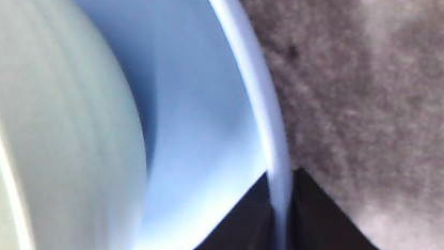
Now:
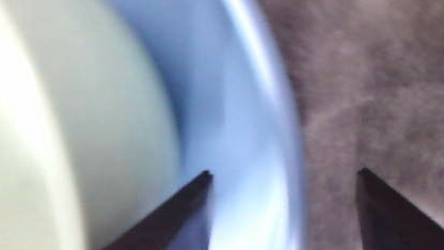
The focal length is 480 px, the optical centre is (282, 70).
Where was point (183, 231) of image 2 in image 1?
on the gripper
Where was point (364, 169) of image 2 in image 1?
on the gripper
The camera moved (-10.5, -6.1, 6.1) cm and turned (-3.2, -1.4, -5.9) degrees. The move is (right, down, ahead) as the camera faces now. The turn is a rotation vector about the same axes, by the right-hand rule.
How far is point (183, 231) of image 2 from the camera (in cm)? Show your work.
Match in image 1: it moves with the camera, so can't triangulate
Depth by eye: about 9.5 cm
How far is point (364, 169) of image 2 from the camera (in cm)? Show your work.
Match in image 1: it moves with the camera, so can't triangulate
Depth by eye: about 11.9 cm
